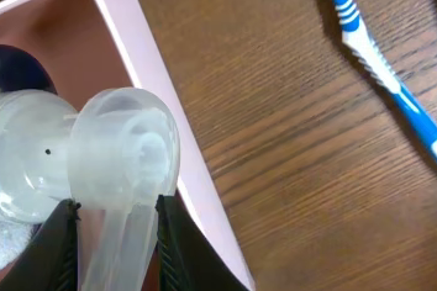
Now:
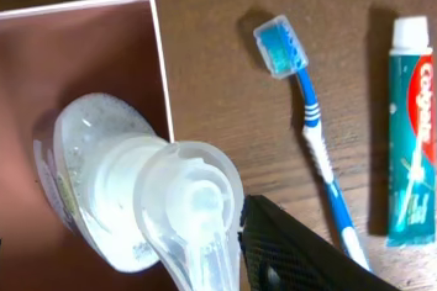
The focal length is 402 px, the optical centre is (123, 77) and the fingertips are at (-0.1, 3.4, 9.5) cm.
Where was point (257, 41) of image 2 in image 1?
out of view
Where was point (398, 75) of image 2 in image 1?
out of view
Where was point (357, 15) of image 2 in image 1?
out of view
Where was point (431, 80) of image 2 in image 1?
out of view
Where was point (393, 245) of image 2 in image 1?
out of view
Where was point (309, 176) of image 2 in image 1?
[368, 90]
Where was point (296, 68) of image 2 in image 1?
out of view
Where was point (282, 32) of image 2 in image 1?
out of view
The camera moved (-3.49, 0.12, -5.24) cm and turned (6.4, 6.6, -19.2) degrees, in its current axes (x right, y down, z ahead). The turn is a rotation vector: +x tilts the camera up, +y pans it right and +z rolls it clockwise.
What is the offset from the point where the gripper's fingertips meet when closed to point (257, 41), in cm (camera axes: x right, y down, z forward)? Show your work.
Match in image 1: out of view, so can't triangulate
Estimated depth ≈ 26.1 cm
Right of the camera = (x - centre x) · depth / focal length = (257 - 123) · 26.1 / 402 = 8.7 cm
Down from the camera = (y - centre y) · depth / focal length = (41 - 77) · 26.1 / 402 = -2.3 cm
From the fingertips = (right, down, depth) - fingertips = (8.7, -2.3, 26.1) - (-0.1, 3.4, 9.5) = (8.8, -5.7, 16.6) cm
Would the fingertips close on that exact spot? no
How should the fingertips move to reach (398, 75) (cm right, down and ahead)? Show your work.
Match in image 1: out of view, so can't triangulate
Estimated depth ≈ 24.5 cm
Right of the camera ≈ 17.0 cm
Down from the camera ≈ -0.1 cm
From the fingertips = (right, down, depth) - fingertips = (17.0, -0.1, 24.5) - (-0.1, 3.4, 9.5) = (17.1, -3.5, 15.0) cm
Would the fingertips close on that exact spot? no
